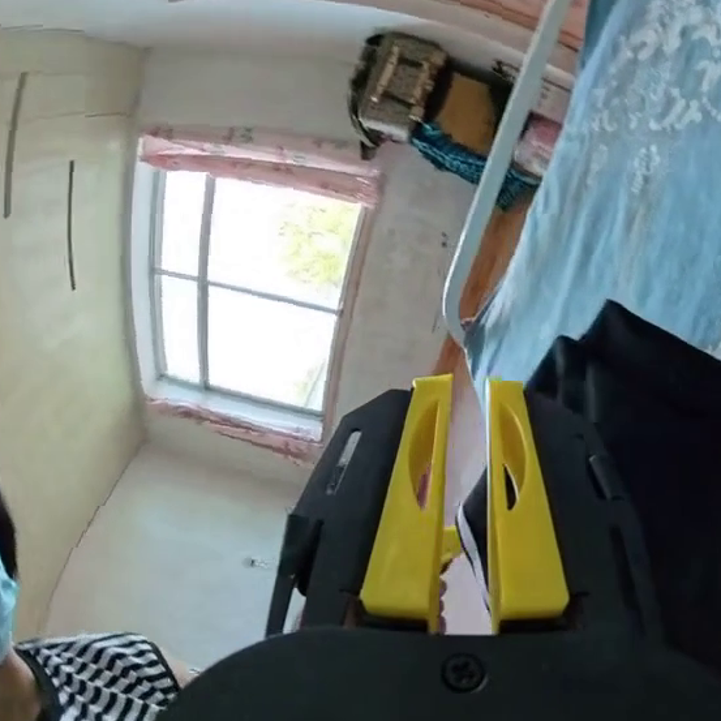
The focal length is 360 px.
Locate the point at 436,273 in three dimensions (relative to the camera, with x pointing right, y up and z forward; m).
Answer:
(0.580, 0.703, 2.842)

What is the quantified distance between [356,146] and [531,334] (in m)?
2.476

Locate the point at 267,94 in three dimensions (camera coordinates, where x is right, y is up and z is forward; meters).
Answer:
(-0.799, 1.921, 2.334)

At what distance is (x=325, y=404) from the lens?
3.891 meters

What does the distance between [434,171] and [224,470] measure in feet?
12.984

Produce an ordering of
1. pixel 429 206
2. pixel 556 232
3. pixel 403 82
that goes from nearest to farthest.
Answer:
1. pixel 556 232
2. pixel 403 82
3. pixel 429 206

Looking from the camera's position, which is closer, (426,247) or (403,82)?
(403,82)

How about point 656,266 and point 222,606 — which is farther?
point 222,606

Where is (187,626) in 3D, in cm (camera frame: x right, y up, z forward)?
(-186.8, -243.2, 286.0)

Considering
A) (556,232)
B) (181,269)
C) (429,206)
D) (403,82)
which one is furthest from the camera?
(181,269)

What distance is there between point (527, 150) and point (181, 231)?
3091 millimetres

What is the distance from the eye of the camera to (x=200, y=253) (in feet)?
11.150

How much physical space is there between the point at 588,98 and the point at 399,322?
108.66 inches

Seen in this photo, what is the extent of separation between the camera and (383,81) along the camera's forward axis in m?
1.564

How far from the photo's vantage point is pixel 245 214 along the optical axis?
10.154 feet

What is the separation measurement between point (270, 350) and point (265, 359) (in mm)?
147

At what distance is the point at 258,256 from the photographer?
129.69 inches

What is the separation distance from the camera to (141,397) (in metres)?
4.078

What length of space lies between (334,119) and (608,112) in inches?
98.25

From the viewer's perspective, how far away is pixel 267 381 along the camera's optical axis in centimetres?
407.5

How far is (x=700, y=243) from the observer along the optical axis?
189mm

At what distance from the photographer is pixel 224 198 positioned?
10.004ft

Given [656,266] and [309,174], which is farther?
[309,174]
